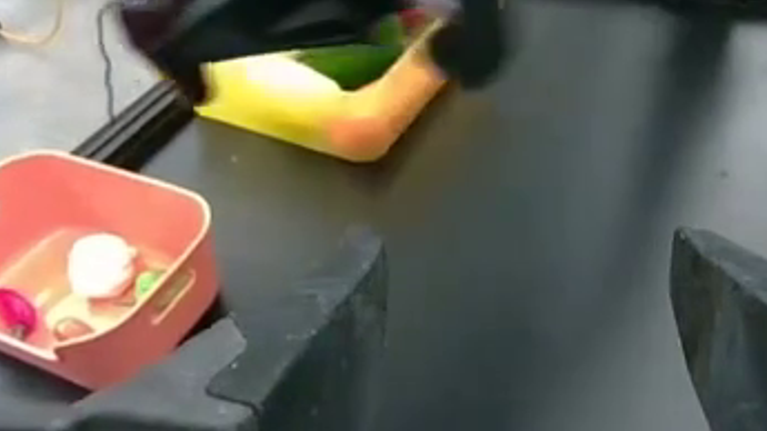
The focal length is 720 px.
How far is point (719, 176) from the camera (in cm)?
47.7
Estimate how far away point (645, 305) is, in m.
0.399
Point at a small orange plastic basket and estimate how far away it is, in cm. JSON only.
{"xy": [61, 269], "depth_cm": 42.8}
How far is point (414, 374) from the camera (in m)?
0.371
